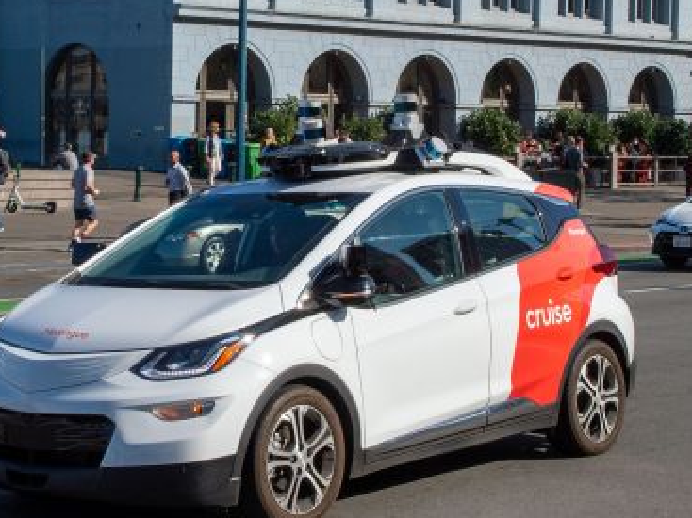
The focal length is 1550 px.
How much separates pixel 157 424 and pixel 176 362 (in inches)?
11.4

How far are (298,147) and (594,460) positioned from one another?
2535 millimetres

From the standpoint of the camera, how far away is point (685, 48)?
57.7 meters

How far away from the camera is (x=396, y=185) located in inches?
321

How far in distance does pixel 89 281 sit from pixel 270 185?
1.15m

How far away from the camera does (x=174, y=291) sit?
24.4 ft

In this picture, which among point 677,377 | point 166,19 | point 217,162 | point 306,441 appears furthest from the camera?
point 166,19

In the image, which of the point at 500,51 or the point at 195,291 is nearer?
the point at 195,291

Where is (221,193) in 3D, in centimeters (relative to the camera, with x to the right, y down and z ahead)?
(-67, -36, 837)

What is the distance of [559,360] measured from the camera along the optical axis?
8832 millimetres

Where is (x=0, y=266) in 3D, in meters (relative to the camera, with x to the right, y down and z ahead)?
(-5.14, 0.11, 22.93)

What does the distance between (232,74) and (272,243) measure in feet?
123

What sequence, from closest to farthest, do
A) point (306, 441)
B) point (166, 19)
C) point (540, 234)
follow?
point (306, 441) → point (540, 234) → point (166, 19)

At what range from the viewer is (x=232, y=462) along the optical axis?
22.6 ft

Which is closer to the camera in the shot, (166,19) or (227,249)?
(227,249)

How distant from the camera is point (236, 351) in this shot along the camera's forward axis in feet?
22.7

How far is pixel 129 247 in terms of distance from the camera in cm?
817

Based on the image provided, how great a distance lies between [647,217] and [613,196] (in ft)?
21.6

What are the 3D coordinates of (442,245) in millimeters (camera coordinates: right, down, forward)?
(507, -70, 8237)

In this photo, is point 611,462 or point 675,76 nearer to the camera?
point 611,462

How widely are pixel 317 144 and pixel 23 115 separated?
128ft

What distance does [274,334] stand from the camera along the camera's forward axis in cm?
707

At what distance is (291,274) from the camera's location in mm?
7363
